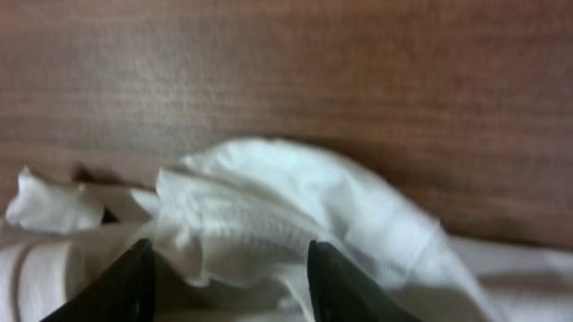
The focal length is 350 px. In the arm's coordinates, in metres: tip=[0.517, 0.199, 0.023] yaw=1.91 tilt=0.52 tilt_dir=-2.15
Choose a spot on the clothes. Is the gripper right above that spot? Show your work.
Clothes: at (253, 204)
Going straight down, the gripper lands at: (249, 244)
Error right in the picture ~ 0.000 m
Error up in the picture ~ 0.011 m
Picture right, in the arm's axes = (cos(yaw), sin(yaw)) = (cos(1.91), sin(1.91)) = (-0.333, 0.943)
Picture up, in the arm's axes = (-sin(yaw), cos(yaw)) = (-0.943, -0.333)
Move = error right * picture right + error up * picture up = 0.000 * (-0.333, 0.943) + 0.011 * (-0.943, -0.333) = (-0.010, -0.004) m
New position = tip + move = (0.517, 0.199) + (-0.010, -0.004) = (0.507, 0.195) m
Length of the move = sqrt((-0.010)**2 + (-0.004)**2) = 0.011 m
Lined up (within 0.02 m)? 0.011 < 0.02, so yes
